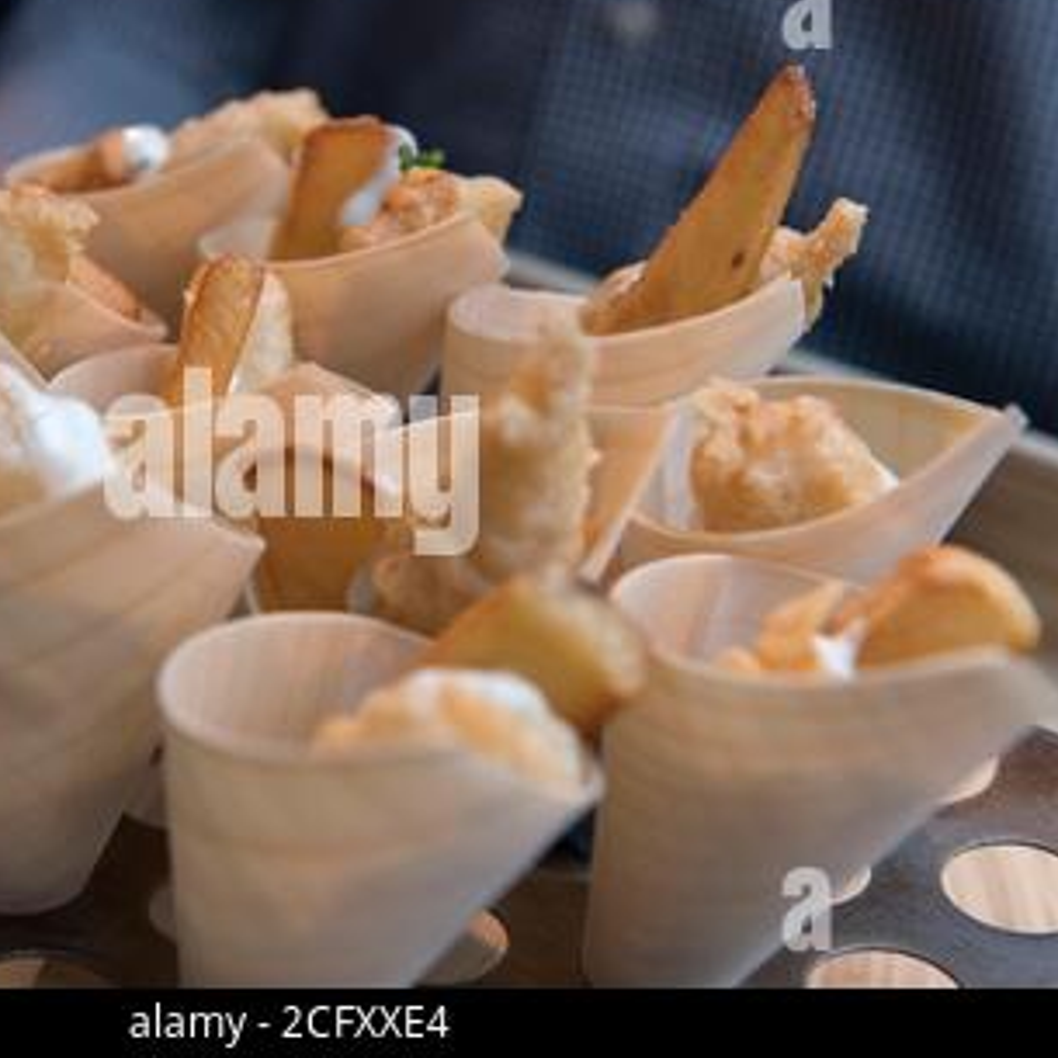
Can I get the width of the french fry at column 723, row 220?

0.6 inches

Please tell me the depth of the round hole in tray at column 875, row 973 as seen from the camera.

16.9 inches

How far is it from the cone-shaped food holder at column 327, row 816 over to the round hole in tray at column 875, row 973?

4.3 inches

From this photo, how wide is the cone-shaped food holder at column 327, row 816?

2.1 inches

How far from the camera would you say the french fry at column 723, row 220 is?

18.7 inches

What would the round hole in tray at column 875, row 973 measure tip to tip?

0.9 inches

